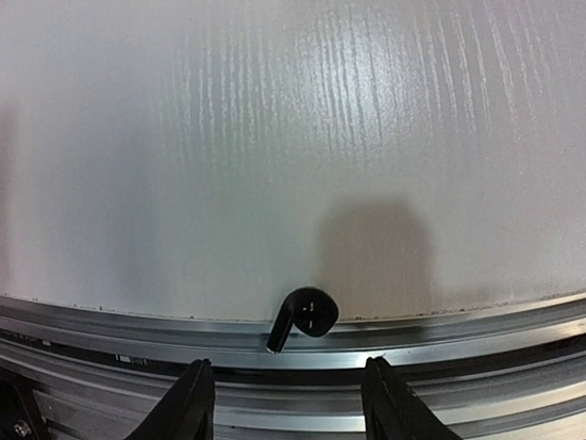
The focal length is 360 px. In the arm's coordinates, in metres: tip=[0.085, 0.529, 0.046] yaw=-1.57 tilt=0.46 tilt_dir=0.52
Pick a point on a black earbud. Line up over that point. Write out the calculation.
Black earbud: at (308, 308)
Going straight down, the gripper lands at: (307, 332)
Error right in the picture ~ 0.002 m
Error up in the picture ~ 0.013 m
Picture right, in the arm's axes = (cos(yaw), sin(yaw)) = (cos(-1.57), sin(-1.57)) = (0.001, -1.000)
Picture up, in the arm's axes = (-sin(yaw), cos(yaw)) = (1.000, 0.001)
Move = error right * picture right + error up * picture up = 0.002 * (0.001, -1.000) + 0.013 * (1.000, 0.001) = (0.013, -0.002) m
Target = tip + move = (0.085, 0.529) + (0.013, -0.002) = (0.098, 0.527) m
Length of the move = sqrt(0.013**2 + (-0.002)**2) = 0.013 m
Lined up before the move (within 0.02 m)? 0.013 < 0.02, so yes
